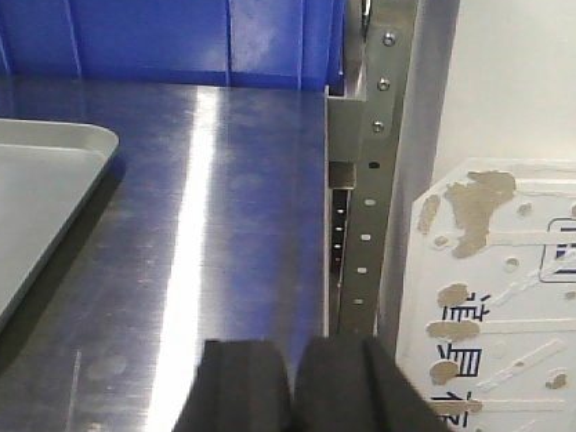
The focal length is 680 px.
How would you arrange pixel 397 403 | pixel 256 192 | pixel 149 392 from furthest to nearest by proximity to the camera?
pixel 256 192 → pixel 149 392 → pixel 397 403

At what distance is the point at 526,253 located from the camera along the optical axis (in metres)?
0.93

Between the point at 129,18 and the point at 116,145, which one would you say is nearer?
the point at 116,145

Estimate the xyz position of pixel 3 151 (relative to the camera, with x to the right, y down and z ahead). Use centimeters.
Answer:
(-20.0, -4.6, 48.7)

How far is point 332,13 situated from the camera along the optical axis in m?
0.59

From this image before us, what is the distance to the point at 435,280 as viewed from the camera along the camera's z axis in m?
0.94

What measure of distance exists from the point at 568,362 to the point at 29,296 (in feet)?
2.90

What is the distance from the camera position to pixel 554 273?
0.95m

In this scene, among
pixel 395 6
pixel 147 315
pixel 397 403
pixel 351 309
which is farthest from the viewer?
pixel 351 309

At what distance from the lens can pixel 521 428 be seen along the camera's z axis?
42.47 inches

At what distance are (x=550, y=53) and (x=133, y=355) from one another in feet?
2.32

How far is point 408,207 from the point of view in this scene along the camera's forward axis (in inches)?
36.56

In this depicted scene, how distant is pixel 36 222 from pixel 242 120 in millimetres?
198

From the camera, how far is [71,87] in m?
0.60

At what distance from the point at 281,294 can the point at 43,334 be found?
0.12m

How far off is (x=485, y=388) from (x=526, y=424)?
0.344ft

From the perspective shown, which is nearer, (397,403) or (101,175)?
(397,403)

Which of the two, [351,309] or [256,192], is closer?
[256,192]

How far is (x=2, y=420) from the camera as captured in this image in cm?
28.1

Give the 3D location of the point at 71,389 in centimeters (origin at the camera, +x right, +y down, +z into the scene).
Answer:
(-9.1, 7.3, 29.3)

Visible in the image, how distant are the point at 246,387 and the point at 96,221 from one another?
1.076 feet

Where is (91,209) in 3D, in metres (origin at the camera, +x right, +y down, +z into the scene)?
(-0.119, -0.004, 0.420)

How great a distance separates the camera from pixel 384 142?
0.80m
